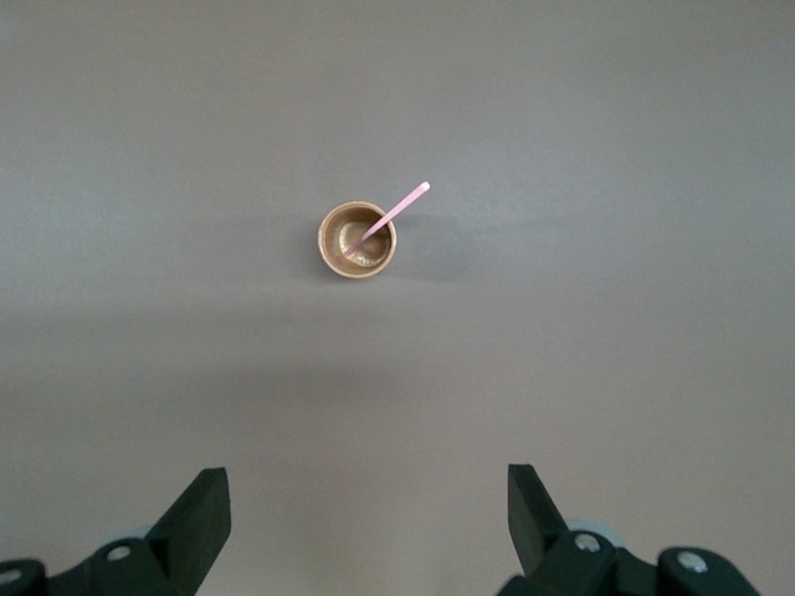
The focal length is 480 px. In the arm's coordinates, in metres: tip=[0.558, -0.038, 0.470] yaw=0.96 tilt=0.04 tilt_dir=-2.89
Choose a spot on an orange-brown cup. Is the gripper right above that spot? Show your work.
Orange-brown cup: pixel (349, 220)
Where the gripper would land: (400, 313)
Error right in the picture ≈ -0.057 m
Error up in the picture ≈ 0.118 m
Picture right, in the arm's axes = (cos(yaw), sin(yaw)) = (cos(0.96), sin(0.96)) = (0.574, 0.819)
Picture up, in the arm's axes = (-sin(yaw), cos(yaw)) = (-0.819, 0.574)
Move = error right × picture right + error up × picture up = -0.057 × (0.574, 0.819) + 0.118 × (-0.819, 0.574) = (-0.129, 0.021) m
New position = tip + move = (0.558, -0.038) + (-0.129, 0.021) = (0.429, -0.017) m
Distance to move = √((-0.129)² + 0.021²) = 0.131 m
Lined up (within 0.02 m)? 0.131 ≥ 0.02, so no
